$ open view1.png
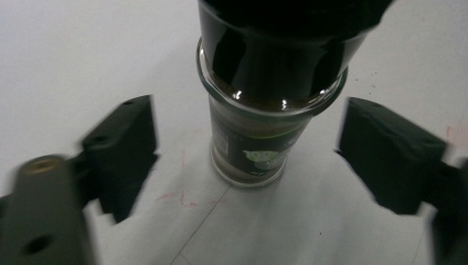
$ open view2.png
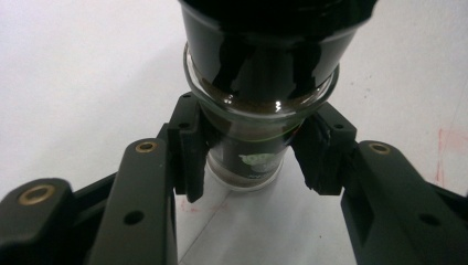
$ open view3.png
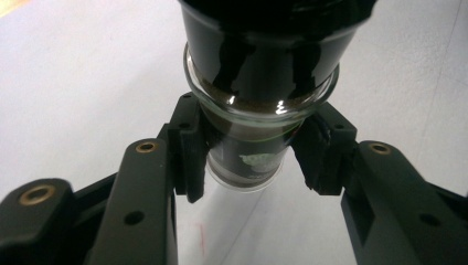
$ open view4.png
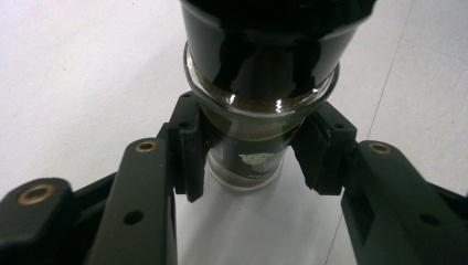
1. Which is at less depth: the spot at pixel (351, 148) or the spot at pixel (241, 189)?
spot at pixel (351, 148)
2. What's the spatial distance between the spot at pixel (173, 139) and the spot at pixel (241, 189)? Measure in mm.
61
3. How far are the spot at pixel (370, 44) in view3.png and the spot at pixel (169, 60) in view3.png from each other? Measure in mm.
204
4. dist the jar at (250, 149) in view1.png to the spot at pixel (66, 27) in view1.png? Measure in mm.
187
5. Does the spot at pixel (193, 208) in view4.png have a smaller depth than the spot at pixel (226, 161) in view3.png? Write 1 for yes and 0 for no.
0
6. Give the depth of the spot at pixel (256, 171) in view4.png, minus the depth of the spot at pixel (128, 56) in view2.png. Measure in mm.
-75
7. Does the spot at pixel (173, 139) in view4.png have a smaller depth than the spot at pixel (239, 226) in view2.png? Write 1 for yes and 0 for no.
1
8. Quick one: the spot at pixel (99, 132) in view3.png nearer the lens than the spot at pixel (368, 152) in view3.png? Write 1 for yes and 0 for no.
0
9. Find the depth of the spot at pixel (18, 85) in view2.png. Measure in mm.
152
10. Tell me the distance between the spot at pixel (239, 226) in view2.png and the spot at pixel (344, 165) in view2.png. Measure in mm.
69
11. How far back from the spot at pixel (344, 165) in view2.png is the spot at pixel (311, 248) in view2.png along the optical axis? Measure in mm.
46
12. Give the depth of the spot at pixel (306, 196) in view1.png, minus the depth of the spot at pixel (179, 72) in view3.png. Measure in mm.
-89
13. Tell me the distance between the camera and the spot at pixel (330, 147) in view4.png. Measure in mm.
70
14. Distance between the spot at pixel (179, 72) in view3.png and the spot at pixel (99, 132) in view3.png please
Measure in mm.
82
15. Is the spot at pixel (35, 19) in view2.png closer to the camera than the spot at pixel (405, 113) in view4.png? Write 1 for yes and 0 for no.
0
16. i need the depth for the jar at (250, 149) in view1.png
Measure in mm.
77
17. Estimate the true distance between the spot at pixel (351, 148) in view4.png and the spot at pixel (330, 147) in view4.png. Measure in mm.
6
